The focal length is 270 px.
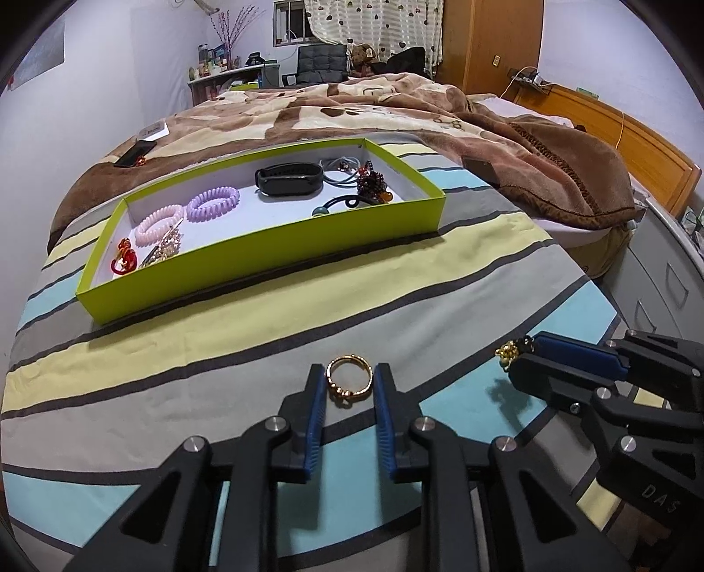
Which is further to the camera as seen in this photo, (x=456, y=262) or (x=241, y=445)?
(x=456, y=262)

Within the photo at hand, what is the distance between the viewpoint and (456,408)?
0.381ft

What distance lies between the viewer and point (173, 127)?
0.646 m

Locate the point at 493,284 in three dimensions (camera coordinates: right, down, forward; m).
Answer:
(0.100, -0.012, 0.168)

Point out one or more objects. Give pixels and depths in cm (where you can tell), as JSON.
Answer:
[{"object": "pale pink spiral hair tie", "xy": [159, 224]}, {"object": "black phone", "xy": [135, 154]}, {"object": "black fitness band", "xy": [288, 180]}, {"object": "gold rhinestone hair clip", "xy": [164, 248], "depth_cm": 17.6}, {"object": "red glass trinket", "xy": [123, 260]}, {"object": "brown plush blanket", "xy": [352, 110], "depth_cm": 68.0}]

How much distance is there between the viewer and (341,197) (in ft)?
0.683

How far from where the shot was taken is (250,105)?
2.573 feet

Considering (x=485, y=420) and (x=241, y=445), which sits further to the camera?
(x=485, y=420)

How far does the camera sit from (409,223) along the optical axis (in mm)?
185

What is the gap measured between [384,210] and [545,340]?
0.406ft

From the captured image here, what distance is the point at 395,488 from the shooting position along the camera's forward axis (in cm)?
9.3

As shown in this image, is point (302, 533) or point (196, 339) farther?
point (196, 339)

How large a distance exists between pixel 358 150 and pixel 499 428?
292mm

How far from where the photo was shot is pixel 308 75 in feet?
5.650

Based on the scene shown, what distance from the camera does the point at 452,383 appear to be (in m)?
0.125

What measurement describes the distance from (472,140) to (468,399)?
75.9cm

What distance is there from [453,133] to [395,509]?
2.735 feet

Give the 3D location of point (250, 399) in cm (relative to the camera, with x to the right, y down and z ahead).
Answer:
(-4.6, 4.6, 11.6)
